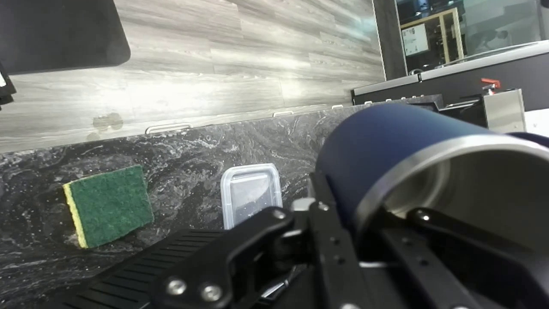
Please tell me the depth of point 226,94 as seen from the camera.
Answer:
195.1 centimeters
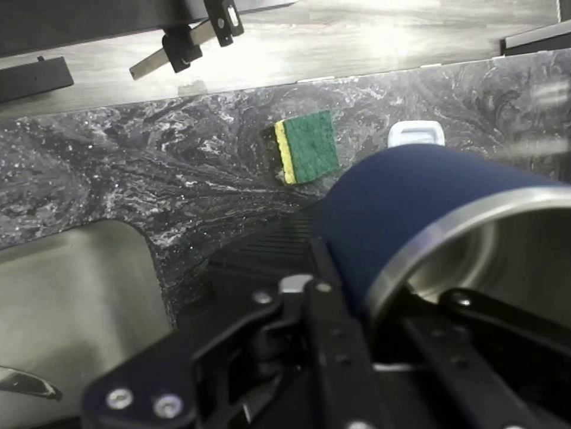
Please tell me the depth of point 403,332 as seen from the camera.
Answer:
10.5 centimeters
